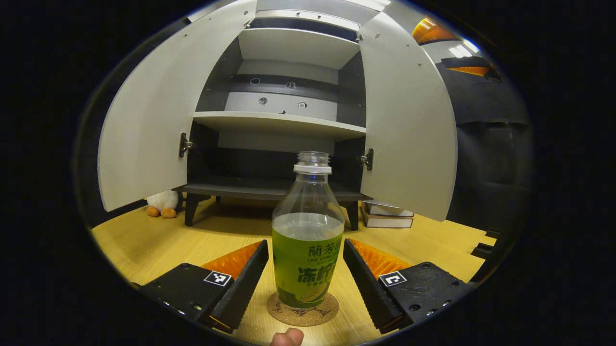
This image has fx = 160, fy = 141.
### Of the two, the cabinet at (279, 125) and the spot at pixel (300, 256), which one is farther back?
cabinet at (279, 125)

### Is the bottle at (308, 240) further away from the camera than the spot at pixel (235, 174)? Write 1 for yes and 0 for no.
0

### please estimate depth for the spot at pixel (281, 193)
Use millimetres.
352

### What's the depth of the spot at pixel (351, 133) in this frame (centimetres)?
39.7

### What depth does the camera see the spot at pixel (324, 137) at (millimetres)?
504

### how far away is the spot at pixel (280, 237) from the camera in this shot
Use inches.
4.3

